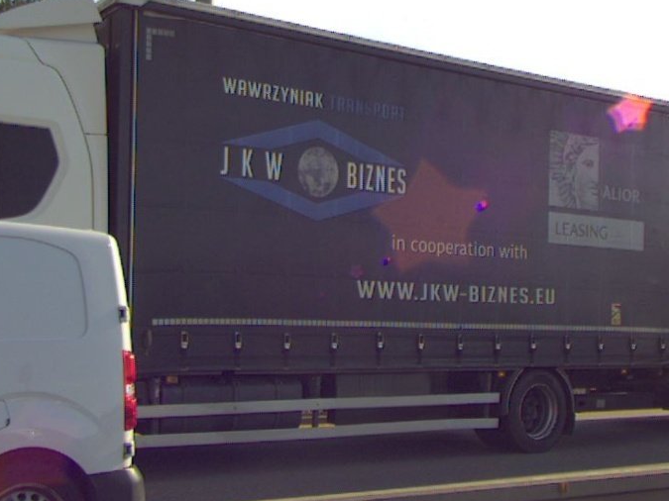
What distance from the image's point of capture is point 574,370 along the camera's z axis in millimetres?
12461

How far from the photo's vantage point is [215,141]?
8.66m

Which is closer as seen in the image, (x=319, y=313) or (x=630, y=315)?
(x=319, y=313)

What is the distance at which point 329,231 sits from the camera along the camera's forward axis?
944cm

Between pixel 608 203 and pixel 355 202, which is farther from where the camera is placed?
pixel 608 203

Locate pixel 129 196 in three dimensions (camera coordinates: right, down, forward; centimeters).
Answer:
(-173, -44, 816)

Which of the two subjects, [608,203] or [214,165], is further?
[608,203]

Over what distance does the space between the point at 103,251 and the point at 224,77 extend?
12.7ft

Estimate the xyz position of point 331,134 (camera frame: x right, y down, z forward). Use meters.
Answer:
(-0.04, -1.05, 9.32)

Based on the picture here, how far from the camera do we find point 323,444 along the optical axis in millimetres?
10207

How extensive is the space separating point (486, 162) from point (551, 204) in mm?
992

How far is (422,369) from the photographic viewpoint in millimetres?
11062

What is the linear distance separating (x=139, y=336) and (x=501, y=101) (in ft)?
21.2

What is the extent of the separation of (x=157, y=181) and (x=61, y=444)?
3.54 metres

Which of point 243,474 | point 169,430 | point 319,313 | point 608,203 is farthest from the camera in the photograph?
point 608,203

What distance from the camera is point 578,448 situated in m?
10.6

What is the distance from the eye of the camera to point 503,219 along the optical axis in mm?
10520

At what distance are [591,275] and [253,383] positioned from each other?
4532 mm

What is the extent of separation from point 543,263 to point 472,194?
4.09 feet

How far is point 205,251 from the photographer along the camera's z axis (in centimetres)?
845

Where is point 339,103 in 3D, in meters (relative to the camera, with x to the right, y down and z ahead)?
(0.04, -1.34, 9.40)

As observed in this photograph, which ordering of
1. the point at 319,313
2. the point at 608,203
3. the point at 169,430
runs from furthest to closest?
1. the point at 608,203
2. the point at 319,313
3. the point at 169,430

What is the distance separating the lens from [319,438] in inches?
413
